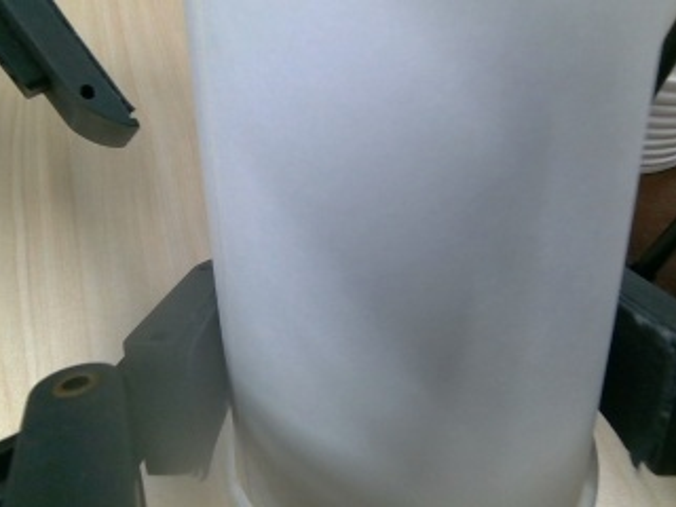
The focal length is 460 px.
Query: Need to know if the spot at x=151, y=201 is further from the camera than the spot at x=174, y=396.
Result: Yes.
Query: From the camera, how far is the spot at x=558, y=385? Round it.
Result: Around 6 cm.
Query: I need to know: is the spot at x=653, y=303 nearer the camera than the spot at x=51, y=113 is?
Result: Yes.
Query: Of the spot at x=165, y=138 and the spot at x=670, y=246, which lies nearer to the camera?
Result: The spot at x=670, y=246.
